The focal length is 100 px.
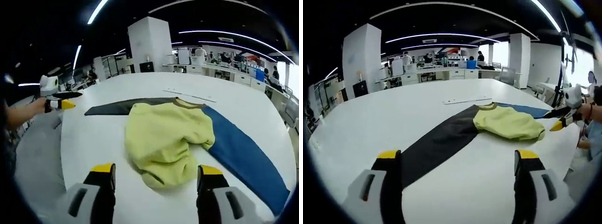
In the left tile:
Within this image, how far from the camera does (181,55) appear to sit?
1987mm

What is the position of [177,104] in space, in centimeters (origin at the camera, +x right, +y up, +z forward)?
(8.6, 5.7, 36.1)

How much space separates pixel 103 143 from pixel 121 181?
0.127 m

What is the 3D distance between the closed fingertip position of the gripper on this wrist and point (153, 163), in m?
0.038

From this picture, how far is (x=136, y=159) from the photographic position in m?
0.155

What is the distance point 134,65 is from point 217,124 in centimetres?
346.1

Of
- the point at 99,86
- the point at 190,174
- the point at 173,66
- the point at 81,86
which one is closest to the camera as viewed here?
the point at 190,174

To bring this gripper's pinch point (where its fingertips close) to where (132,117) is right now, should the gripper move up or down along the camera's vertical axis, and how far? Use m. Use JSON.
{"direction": "up", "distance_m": 0.061}

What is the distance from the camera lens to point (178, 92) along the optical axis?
0.472 m

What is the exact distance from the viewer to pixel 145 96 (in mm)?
498

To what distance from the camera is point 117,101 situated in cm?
50.0

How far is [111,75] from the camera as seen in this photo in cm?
555.5

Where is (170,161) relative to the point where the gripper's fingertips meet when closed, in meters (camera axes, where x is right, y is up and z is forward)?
(0.016, -0.014, 0.024)

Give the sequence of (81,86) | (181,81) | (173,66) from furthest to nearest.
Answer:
(81,86), (173,66), (181,81)

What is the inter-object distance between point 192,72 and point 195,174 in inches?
93.84

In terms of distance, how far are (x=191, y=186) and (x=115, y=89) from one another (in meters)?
0.797

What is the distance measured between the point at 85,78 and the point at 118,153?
20.605 ft

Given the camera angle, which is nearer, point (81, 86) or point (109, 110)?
point (109, 110)

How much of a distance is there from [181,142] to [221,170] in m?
0.102

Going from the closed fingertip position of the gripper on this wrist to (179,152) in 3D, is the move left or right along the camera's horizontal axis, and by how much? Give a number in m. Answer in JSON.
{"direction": "right", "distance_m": 0.032}

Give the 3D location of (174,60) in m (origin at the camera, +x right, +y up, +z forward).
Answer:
(0.532, 1.602, 2.292)

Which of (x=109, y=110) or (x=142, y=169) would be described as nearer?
(x=142, y=169)

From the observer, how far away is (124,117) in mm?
337

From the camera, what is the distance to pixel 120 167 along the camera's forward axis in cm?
17.6

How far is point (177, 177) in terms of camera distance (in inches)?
5.25

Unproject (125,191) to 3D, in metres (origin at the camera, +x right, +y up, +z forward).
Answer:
(-0.050, -0.126, 0.134)

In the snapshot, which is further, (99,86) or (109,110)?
(99,86)
